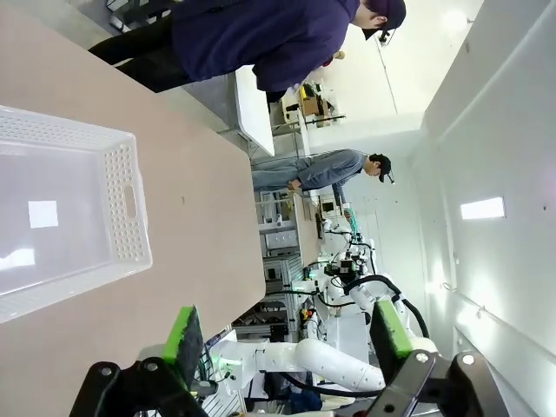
The depth of pixel (398, 381) is 0.07 m.
Pixel (108, 268) and pixel (398, 381) sit about 0.46 m from each other.
Of pixel (393, 67) and pixel (374, 113), the one nearer the lens is pixel (393, 67).
Looking at pixel (497, 148) and pixel (401, 260), the one further back is pixel (401, 260).
Pixel (108, 268) lies at roughly 0.43 m from the camera.
Measured point to point, pixel (497, 148) and pixel (401, 260) are 2.75 m apart.
